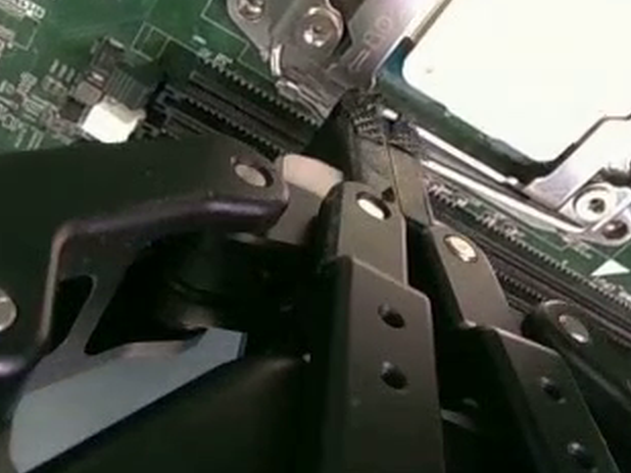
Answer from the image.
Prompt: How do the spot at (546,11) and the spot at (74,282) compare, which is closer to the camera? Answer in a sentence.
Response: The spot at (546,11) and the spot at (74,282) differ in depth, and the closer of them is the spot at (74,282).

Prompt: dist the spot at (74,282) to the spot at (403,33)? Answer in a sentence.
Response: The distance separating the spot at (74,282) and the spot at (403,33) is roughly 8.1 cm.

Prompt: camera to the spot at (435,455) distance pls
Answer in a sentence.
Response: The range from the camera to the spot at (435,455) is 7.6 cm.

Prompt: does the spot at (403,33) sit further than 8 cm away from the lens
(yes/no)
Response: Yes

